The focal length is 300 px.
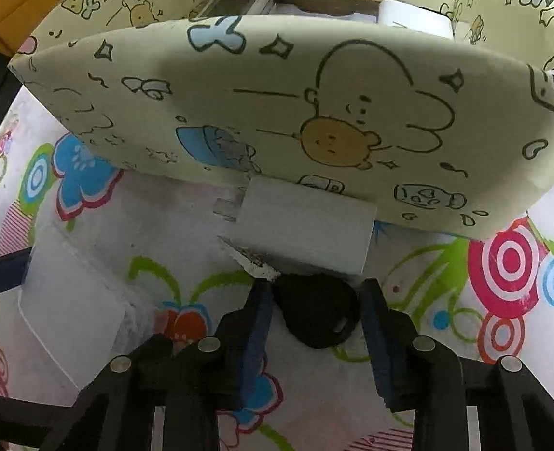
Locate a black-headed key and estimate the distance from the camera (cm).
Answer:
(317,314), 11.3 cm

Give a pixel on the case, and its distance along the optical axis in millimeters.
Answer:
(72, 308), 104 millimeters

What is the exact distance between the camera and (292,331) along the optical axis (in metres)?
0.120

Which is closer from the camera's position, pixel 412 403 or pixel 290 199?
pixel 412 403

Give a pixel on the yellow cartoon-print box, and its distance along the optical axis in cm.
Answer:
(297, 109), 6.0 cm

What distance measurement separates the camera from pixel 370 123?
5.7 centimetres

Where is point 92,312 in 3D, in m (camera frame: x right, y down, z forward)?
(-0.077, 0.036, 0.102)

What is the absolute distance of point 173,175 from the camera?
13.3 cm

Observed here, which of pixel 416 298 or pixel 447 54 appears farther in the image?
pixel 416 298

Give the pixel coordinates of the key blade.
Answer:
[249, 259]

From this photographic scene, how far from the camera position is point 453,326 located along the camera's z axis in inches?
4.36

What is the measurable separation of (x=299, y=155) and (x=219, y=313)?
0.271 ft

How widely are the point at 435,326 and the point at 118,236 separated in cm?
16.5

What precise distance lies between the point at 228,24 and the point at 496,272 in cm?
14.6

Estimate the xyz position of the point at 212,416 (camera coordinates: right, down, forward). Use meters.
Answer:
(-0.017, 0.047, 0.062)

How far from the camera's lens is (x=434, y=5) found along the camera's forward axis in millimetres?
127

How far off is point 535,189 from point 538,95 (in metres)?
0.035

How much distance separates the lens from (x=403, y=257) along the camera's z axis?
4.84 inches

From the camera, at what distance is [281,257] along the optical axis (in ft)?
0.335

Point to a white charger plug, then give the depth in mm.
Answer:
(308, 223), 97 mm

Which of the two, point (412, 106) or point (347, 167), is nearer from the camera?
point (412, 106)

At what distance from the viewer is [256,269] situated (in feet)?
0.401
